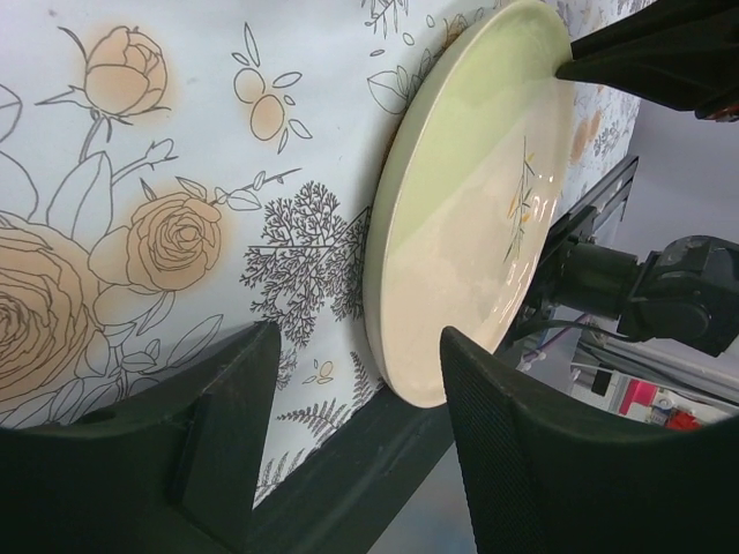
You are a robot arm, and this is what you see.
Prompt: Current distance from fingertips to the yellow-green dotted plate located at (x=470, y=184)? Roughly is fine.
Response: 0.12m.

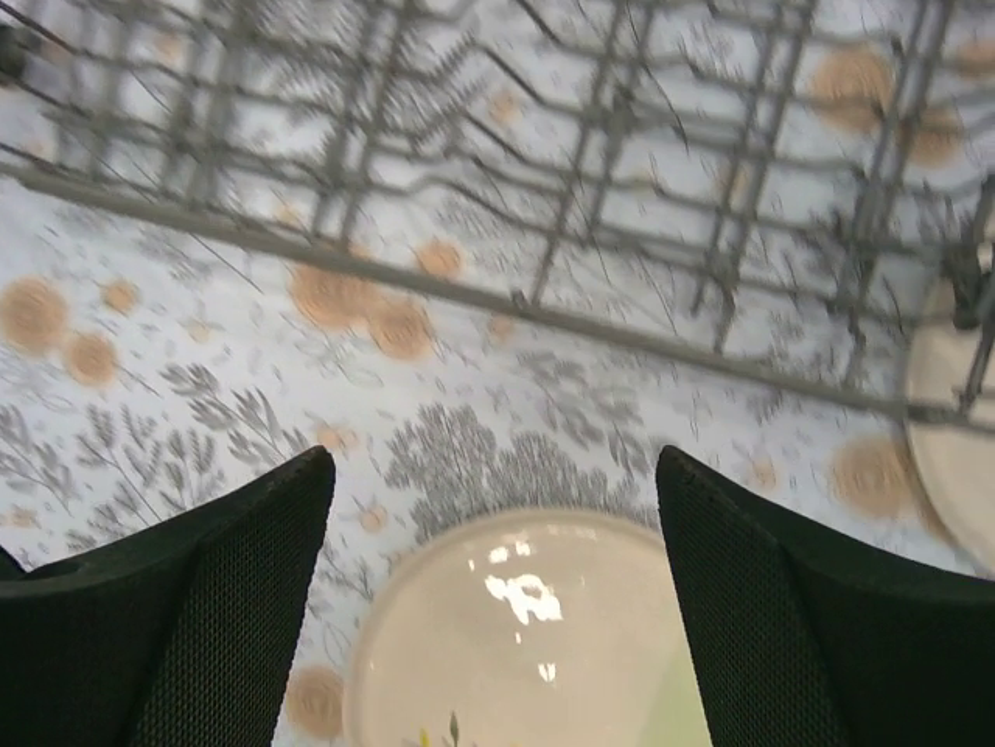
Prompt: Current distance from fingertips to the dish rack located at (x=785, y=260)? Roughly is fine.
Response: 0.21m.

